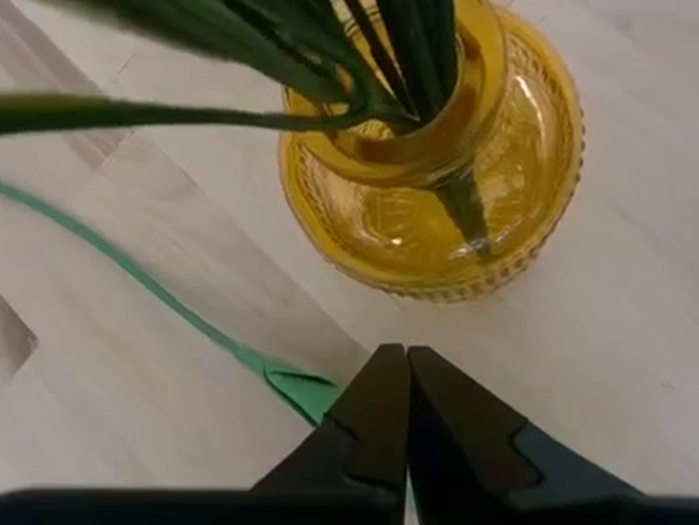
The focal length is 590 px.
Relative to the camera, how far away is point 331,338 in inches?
8.28

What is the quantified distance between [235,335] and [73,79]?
0.432 feet

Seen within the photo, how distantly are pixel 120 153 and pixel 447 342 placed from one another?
5.94 inches

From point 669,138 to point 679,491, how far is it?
112 millimetres

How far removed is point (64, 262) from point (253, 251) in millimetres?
84

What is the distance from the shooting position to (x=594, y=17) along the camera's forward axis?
0.197 meters

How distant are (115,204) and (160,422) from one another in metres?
0.089

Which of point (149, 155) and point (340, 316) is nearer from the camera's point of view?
point (340, 316)

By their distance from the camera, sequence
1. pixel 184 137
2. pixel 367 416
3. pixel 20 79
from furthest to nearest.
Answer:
pixel 20 79
pixel 184 137
pixel 367 416

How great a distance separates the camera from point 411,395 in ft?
0.269

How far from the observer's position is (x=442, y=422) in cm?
7.5

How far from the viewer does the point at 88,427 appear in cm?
23.1

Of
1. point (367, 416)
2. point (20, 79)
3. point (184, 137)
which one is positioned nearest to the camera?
point (367, 416)

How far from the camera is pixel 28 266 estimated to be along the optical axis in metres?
0.244

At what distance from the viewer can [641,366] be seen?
7.28 inches

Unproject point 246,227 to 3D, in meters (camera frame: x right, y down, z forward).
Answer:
(-0.039, -0.013, 0.222)

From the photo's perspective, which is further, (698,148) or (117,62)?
(117,62)

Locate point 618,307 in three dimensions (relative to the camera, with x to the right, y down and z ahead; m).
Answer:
(0.087, 0.015, 0.188)

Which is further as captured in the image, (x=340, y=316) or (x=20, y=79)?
(x=20, y=79)

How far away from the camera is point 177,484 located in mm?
220

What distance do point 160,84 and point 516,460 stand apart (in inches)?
8.61

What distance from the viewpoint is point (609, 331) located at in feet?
0.617

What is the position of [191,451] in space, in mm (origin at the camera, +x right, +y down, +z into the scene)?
(-59, 71, 220)
